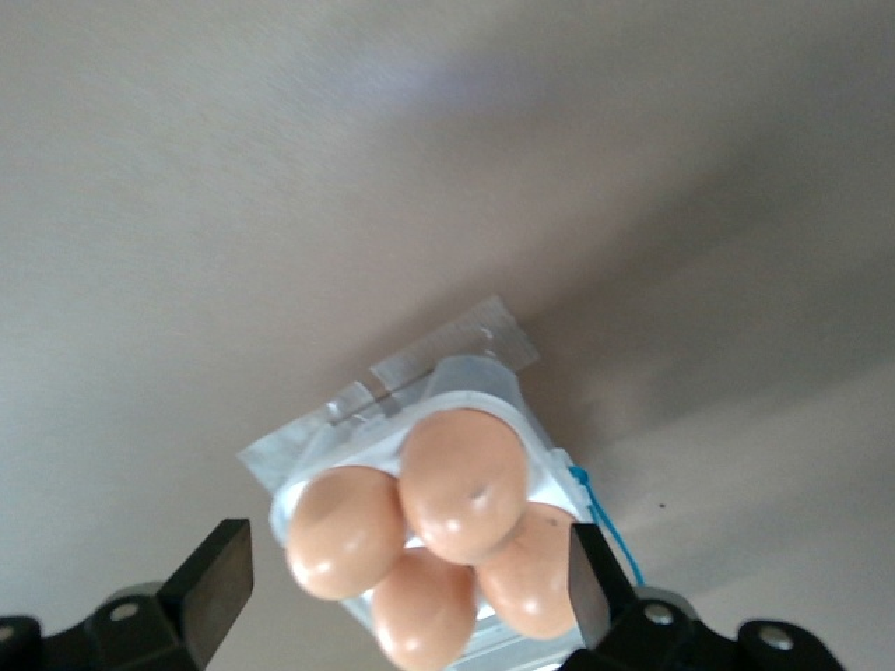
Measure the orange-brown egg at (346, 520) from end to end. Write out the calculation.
Actual size ≈ 4.1 cm
Opposite edges: (346, 467), (346, 597)
Size in the image = 597 - 467 = 130 px
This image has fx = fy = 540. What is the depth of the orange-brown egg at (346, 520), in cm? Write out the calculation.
Distance from the camera = focal length × actual size / size in the image = 540 × 4.1 / 130 = 17.0 cm
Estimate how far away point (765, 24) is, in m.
0.154
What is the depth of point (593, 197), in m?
0.177
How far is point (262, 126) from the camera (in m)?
0.176
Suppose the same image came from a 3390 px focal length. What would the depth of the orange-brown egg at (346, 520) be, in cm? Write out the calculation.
Distance from the camera = focal length × actual size / size in the image = 3390 × 4.1 / 130 = 106.9 cm
